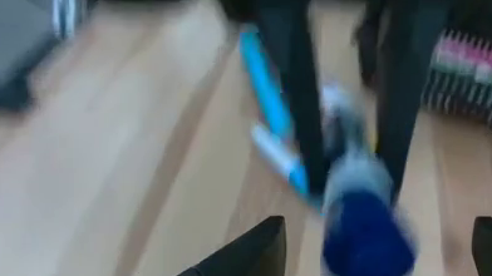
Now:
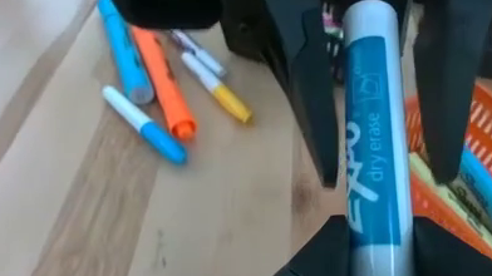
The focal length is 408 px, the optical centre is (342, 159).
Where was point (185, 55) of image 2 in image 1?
[325, 90]
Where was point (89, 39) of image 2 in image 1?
[234, 77]
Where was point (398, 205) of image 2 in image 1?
moved
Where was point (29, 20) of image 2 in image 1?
[180, 60]
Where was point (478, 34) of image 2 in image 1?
moved
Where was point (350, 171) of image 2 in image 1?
moved
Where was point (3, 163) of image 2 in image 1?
[167, 204]
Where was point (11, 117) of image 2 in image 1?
[172, 157]
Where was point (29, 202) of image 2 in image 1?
[192, 245]
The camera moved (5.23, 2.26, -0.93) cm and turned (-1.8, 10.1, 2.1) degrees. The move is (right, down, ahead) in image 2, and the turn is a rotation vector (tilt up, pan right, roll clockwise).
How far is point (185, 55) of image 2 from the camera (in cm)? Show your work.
Same point in image 1: (325, 90)
Lens distortion: small
Without the rotation = (325, 90) rotated by (1.8, -10.1, -2.1) degrees = (248, 77)
Parallax in x = 248 - 185 = 63 px
Pixels from centre = 248 - 342 = -94 px
Depth = (focal length * move right - pixels from centre * move ahead) / parallax = (408 * 5.23 - (-94) * (-0.93)) / 63 = (2133.84 - 87.42) / 63 = 2046.42 / 63 = 32.5 cm
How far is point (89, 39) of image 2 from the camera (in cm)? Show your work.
Same point in image 1: (234, 77)
Lens distortion: small
Without the rotation = (234, 77) rotated by (1.8, -10.1, -2.1) degrees = (148, 63)
Parallax in x = 148 - 89 = 59 px
Pixels from centre = 148 - 342 = -194 px
Depth = (focal length * move right - pixels from centre * move ahead) / parallax = (408 * 5.23 - (-194) * (-0.93)) / 59 = (2133.84 - 180.42) / 59 = 1953.42 / 59 = 33.1 cm
